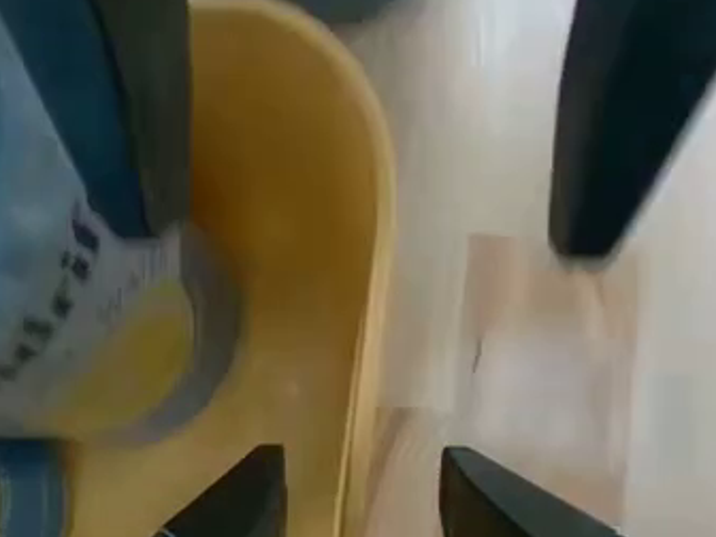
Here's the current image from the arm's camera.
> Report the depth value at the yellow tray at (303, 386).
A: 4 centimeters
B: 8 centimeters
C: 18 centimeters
C
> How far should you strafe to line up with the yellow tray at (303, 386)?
1 centimeter to the left
